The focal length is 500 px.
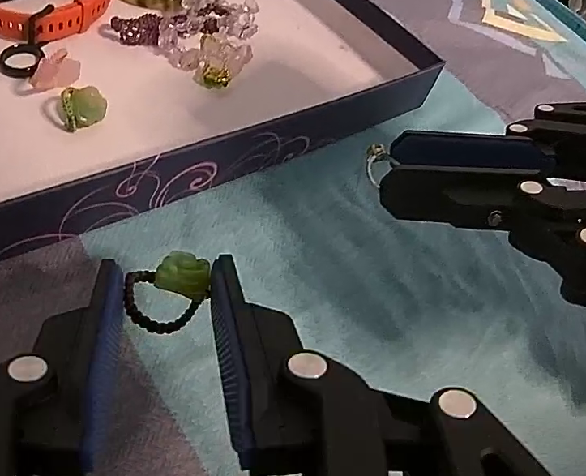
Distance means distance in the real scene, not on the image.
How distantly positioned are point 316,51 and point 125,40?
10.9cm

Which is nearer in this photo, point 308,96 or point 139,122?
point 139,122

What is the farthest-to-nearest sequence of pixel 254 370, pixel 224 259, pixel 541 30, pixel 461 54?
pixel 541 30 > pixel 461 54 > pixel 224 259 > pixel 254 370

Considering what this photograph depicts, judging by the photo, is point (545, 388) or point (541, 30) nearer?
point (545, 388)

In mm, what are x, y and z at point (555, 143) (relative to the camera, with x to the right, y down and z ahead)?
(103, -30, 170)

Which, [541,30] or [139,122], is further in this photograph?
[541,30]

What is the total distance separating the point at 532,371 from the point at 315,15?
0.24 m

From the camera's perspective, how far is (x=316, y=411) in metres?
0.08

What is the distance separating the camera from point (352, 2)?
0.28 meters

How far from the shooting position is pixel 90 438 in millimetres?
71

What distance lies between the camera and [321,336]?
0.17 meters

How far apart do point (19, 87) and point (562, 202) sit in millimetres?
211

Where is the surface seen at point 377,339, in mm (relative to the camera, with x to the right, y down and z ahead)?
(32, 37, 178)

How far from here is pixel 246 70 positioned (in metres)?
0.24

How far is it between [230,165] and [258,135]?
16 millimetres

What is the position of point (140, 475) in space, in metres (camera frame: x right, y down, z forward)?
(-0.038, 0.069, 0.126)

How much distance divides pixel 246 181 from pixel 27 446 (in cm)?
14.8

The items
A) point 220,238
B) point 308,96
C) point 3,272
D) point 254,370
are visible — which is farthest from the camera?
point 308,96

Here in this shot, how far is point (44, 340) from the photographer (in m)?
0.09

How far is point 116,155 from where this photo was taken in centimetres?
18.3

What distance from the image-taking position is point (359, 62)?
10.93 inches

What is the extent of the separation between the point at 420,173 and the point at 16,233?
127 millimetres

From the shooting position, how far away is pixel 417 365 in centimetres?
17.8
